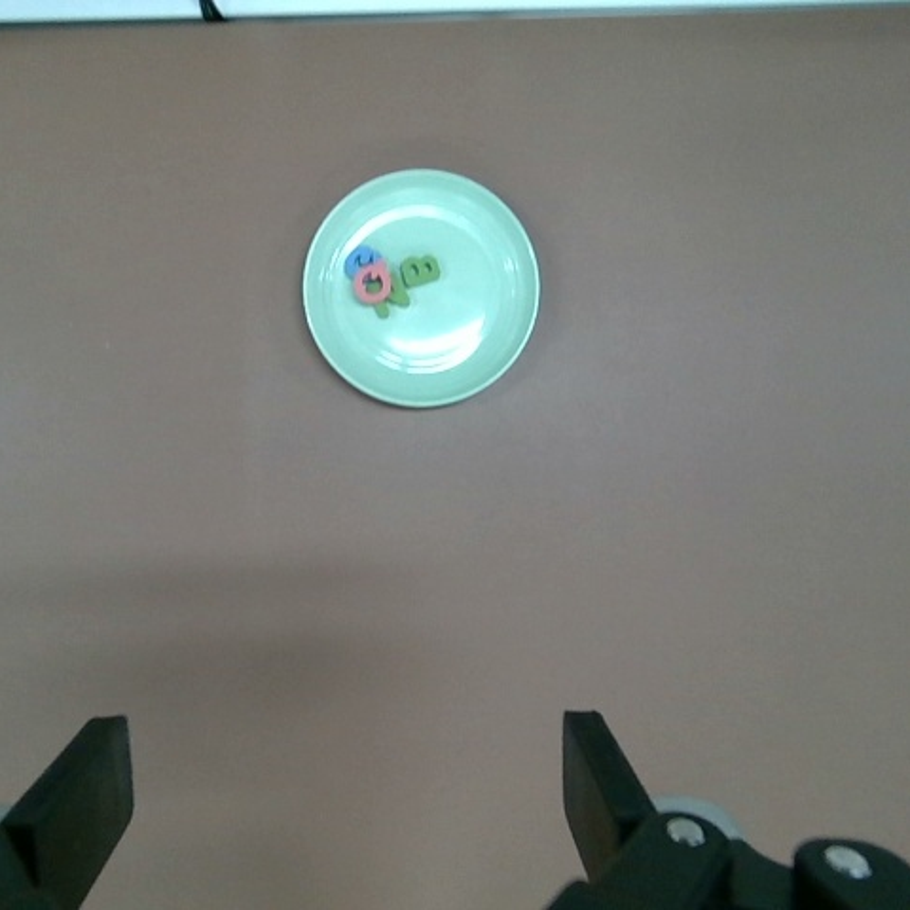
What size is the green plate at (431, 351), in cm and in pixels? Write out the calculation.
True size ~ 19.9 cm
Edge pixels: (421, 171), (421, 406)
Apparent size = 406 - 171 = 235 px
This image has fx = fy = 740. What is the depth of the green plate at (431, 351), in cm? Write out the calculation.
Distance = focal length * true size / apparent size = 740 * 19.9 / 235 = 62.7 cm
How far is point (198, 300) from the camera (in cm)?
64.0
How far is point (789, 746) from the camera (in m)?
0.636
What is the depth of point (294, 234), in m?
0.639
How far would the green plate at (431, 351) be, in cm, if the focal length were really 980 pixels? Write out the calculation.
Distance = focal length * true size / apparent size = 980 * 19.9 / 235 = 83.0 cm
